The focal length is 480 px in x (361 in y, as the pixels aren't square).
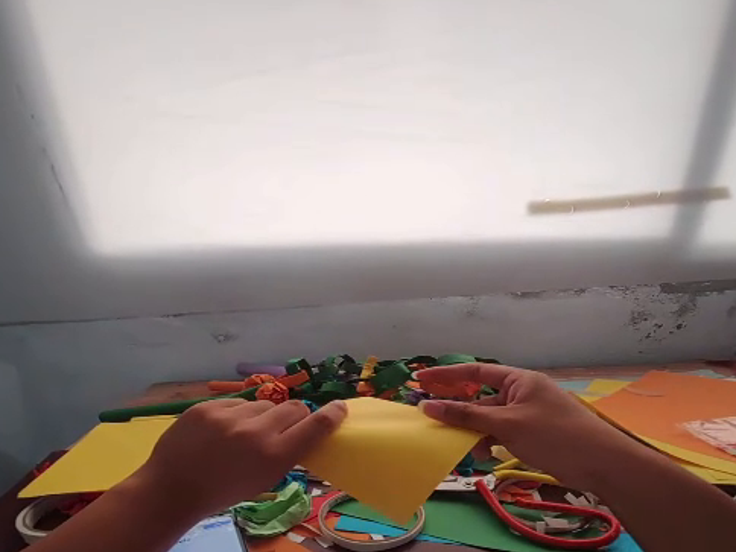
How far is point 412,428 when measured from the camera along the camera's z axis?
28.3 cm

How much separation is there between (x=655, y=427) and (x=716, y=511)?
0.29 metres

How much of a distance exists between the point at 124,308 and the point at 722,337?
0.99 meters

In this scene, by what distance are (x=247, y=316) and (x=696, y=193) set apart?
2.348ft

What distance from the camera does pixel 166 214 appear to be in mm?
752

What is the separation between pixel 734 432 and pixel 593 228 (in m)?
0.45

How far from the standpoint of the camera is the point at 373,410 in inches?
12.16

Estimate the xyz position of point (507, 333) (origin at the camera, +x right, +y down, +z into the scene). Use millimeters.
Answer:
(237, 128, 809)

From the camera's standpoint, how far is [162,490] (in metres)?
0.24

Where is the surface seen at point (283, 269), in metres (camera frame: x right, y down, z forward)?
(-0.130, -0.008, 0.770)

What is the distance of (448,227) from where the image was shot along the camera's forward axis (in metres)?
0.78

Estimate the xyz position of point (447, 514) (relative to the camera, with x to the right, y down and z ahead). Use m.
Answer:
(0.063, 0.242, 0.323)

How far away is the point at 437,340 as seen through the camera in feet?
2.64

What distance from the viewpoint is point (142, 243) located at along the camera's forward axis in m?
0.75

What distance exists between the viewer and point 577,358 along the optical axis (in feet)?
2.69

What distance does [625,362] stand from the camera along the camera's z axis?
81.9 centimetres
